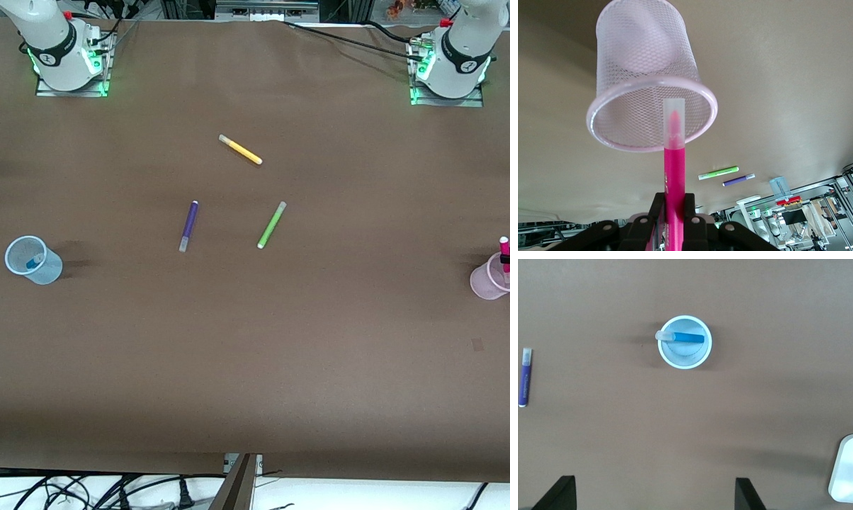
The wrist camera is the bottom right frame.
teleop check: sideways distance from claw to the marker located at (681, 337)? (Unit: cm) Roughly 2.4 cm to the right.
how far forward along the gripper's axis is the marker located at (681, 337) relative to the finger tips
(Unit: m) 0.330 m.
